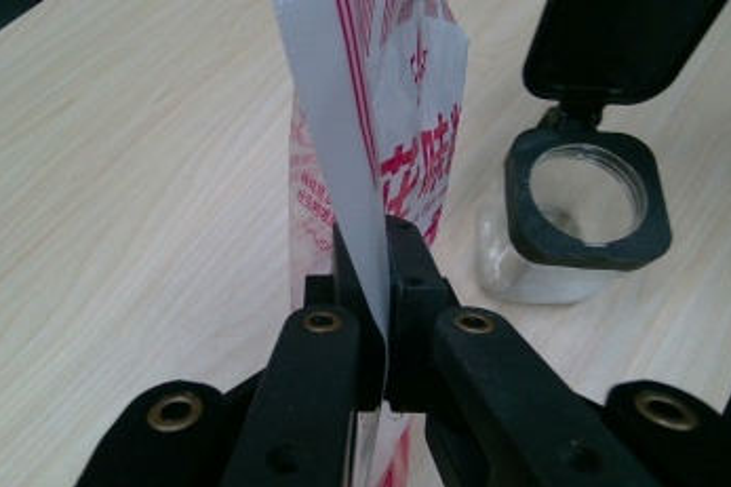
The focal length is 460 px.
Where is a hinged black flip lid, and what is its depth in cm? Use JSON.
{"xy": [611, 47], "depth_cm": 21.2}
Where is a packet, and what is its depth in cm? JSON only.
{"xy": [346, 121], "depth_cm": 6.9}
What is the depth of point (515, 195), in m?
0.225
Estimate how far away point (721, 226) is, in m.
0.306
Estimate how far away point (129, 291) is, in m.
0.295
